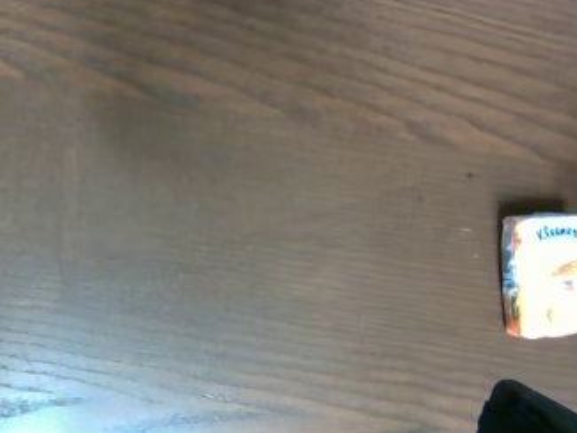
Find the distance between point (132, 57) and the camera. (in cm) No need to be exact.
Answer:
about 34cm
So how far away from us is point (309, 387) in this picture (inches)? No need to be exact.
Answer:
about 14in
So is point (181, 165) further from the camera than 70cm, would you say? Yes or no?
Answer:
no
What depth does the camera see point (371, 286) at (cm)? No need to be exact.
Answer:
about 38cm
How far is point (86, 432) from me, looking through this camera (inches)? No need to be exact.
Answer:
about 13in
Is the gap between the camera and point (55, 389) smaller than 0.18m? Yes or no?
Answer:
no
